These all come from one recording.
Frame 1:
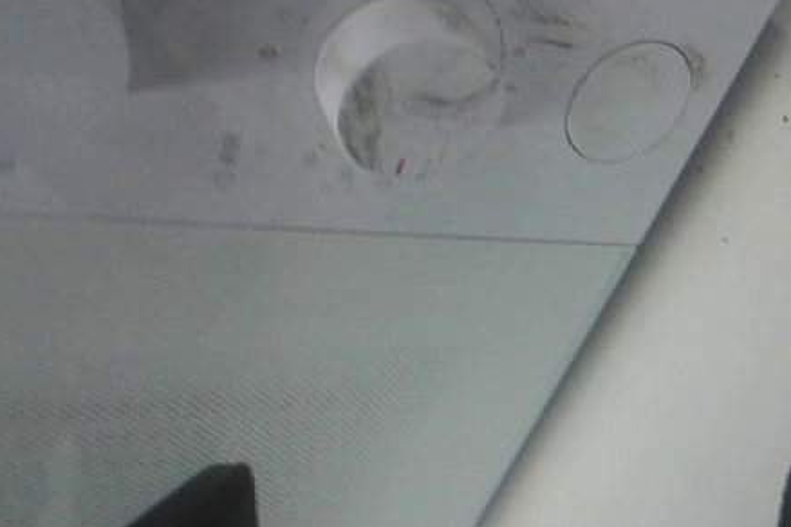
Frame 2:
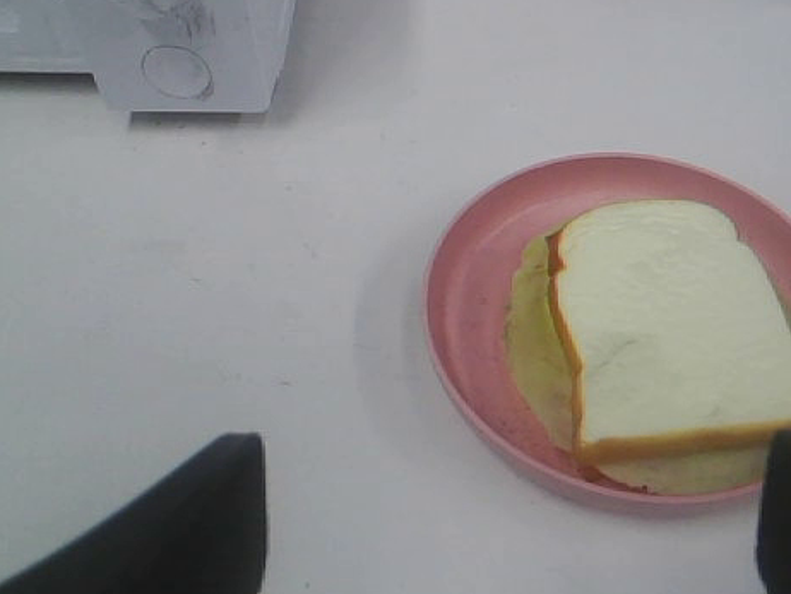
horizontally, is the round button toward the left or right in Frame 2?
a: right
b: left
b
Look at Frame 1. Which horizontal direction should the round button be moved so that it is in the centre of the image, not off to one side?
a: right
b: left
b
